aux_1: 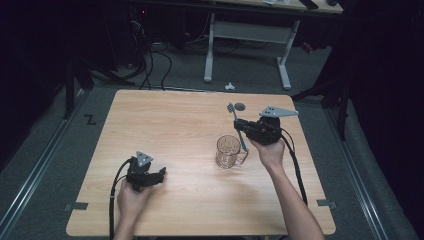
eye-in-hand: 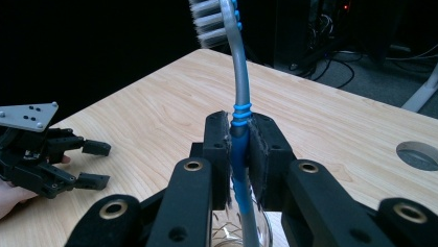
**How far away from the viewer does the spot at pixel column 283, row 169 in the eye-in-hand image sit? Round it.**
around 0.08m

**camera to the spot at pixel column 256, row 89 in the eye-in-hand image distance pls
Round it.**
around 0.46m

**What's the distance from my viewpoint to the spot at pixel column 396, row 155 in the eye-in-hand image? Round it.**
around 0.30m

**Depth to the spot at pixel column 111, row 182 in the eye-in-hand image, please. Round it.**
around 0.34m

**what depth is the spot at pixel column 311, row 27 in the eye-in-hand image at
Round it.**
around 1.56m

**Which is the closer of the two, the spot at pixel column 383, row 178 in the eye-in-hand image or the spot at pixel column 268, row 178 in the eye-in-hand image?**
the spot at pixel column 268, row 178 in the eye-in-hand image

